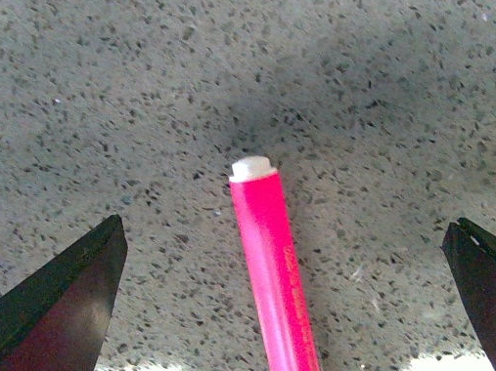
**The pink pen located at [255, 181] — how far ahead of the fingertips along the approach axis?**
0.7 inches

